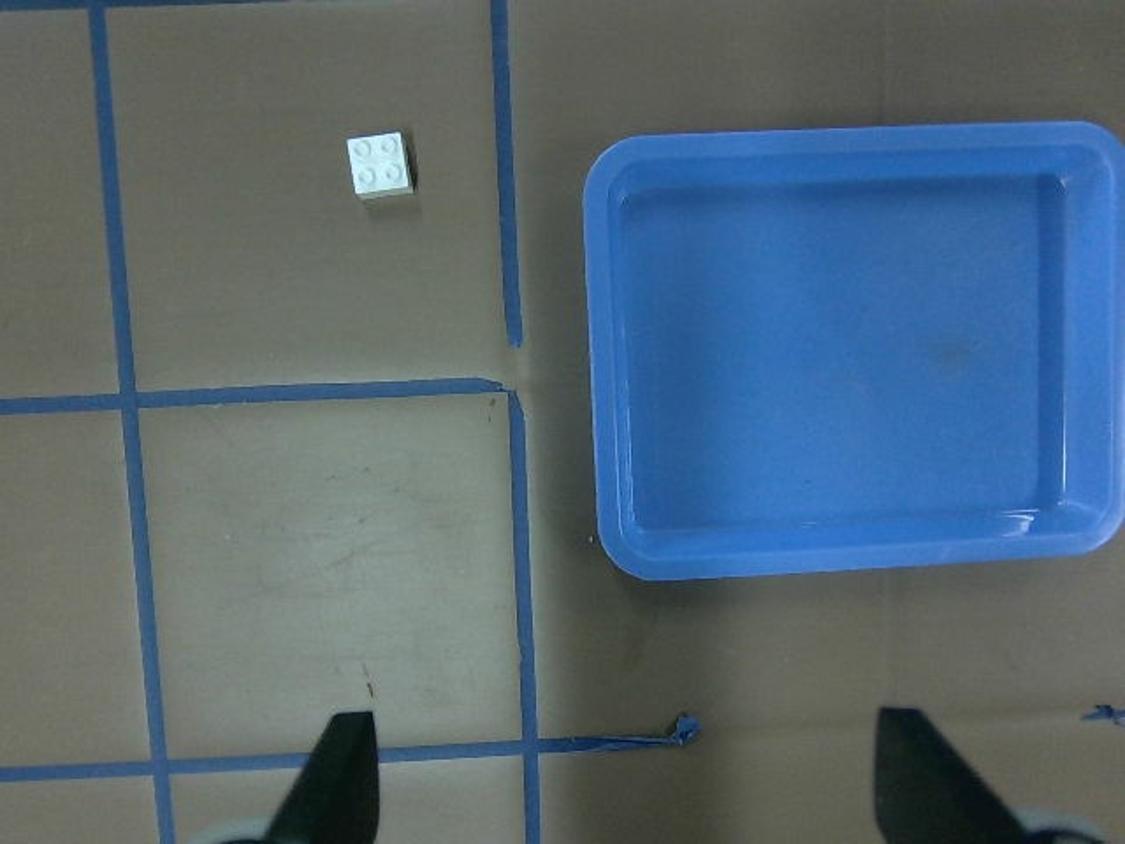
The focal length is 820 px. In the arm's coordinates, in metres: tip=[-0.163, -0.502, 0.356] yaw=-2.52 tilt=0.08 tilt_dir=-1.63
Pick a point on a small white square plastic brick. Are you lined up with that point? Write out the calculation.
Small white square plastic brick: pixel (380, 167)
Going straight down, the gripper lands at: (563, 485)
Offset right in the image ≈ -0.107 m
Offset up in the image ≈ 0.196 m
Image right, in the arm's axes = (cos(yaw), sin(yaw)) = (cos(-2.52), sin(-2.52)) = (-0.813, -0.582)
Image up, in the arm's axes = (-sin(yaw), cos(yaw)) = (0.582, -0.813)
Move = offset right × image right + offset up × image up = -0.107 × (-0.813, -0.582) + 0.196 × (0.582, -0.813) = (0.201, -0.097) m
New position = tip + move = (-0.163, -0.502) + (0.201, -0.097) = (0.038, -0.599) m
Length of the move = √(0.201² + (-0.097)²) = 0.223 m
Lined up (within 0.02 m)? 0.223 ≥ 0.02, so no
